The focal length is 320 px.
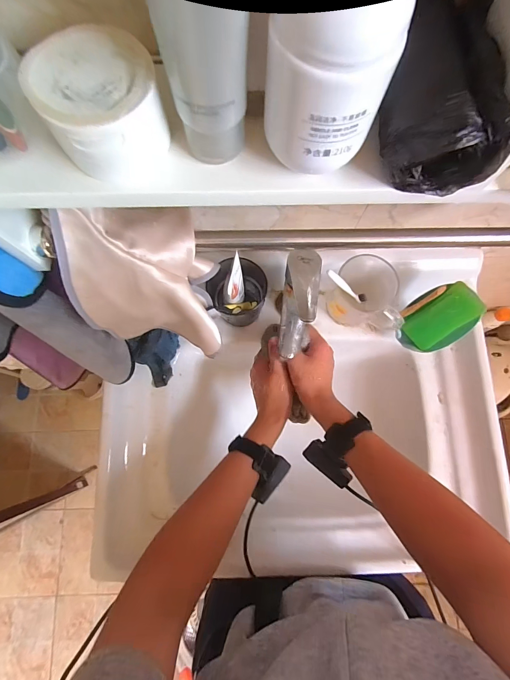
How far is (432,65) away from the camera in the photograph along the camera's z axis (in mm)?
181

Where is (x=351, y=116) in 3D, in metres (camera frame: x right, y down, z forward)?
(0.047, -0.108, 0.154)

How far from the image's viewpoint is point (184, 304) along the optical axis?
0.305m

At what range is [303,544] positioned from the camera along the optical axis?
47.3 centimetres

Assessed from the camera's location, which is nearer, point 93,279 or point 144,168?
point 144,168

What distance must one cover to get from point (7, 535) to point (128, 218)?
4.961 ft

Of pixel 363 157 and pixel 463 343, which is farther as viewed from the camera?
pixel 463 343

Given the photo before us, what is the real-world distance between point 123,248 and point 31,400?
4.491ft

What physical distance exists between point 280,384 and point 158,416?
0.208m

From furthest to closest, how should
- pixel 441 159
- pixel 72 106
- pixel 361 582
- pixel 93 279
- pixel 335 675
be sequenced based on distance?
pixel 361 582
pixel 93 279
pixel 335 675
pixel 441 159
pixel 72 106

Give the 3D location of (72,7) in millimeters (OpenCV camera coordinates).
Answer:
(-113, -205, 197)

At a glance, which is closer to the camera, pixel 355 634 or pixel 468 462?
pixel 355 634

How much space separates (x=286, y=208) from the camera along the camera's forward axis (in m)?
0.409

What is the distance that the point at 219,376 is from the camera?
1.957ft

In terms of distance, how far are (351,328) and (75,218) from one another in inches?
17.13

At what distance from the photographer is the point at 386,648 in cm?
22.6

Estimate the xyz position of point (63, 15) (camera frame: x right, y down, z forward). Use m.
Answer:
(-0.120, -0.203, 0.200)

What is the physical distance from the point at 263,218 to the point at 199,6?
10.99 inches

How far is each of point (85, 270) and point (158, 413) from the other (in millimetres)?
299

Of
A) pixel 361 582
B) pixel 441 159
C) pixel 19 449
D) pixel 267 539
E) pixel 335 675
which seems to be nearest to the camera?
pixel 441 159

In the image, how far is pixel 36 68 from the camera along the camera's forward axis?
167mm

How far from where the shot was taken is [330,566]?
1.494ft

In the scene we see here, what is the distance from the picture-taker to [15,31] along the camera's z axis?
0.653ft
